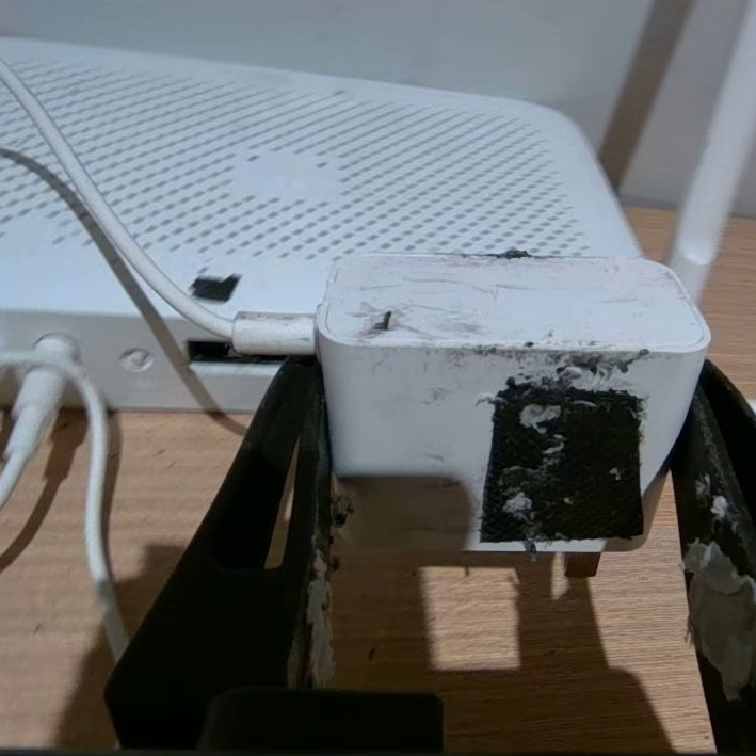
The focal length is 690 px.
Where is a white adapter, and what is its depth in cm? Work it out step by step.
Position in the image: (511, 360)
Endpoints: (327, 401), (689, 401)
Span in pixels = 689 - 327 = 362 px
Physical span ≈ 5.5 cm
Distance from the camera = focal length × physical span / span in pixels = 690 × 5.5 / 362 = 10.5 cm
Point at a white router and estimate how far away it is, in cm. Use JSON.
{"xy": [274, 172], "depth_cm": 18.4}
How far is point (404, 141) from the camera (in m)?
0.205
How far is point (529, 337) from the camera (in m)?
0.100
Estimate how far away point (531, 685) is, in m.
0.148
